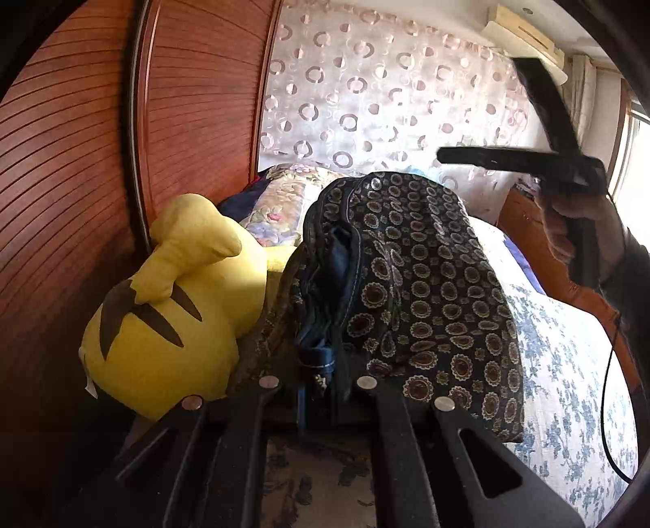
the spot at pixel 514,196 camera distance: 63.0in
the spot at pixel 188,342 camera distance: 9.9in
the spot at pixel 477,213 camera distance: 71.5in
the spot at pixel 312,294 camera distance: 4.9in
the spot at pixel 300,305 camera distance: 4.8in
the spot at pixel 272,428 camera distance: 2.6in
